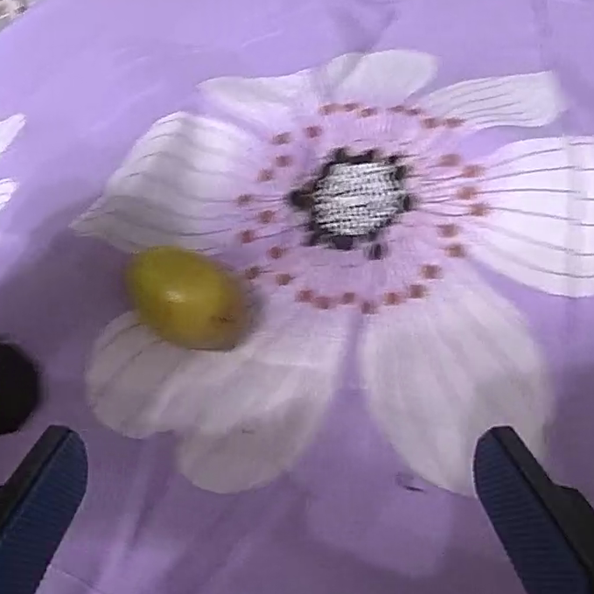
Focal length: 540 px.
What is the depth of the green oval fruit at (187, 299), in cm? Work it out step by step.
Real size ~ 3.5 cm
Edge pixels: (171, 343), (204, 255)
Size in the image = sqrt((204 - 171)**2 + (343 - 255)**2) = 94 px
Depth = focal length * real size / size in the image = 540 * 3.5 / 94 = 20.1 cm
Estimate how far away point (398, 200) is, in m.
0.22
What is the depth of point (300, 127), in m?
0.23
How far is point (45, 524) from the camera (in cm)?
8.7
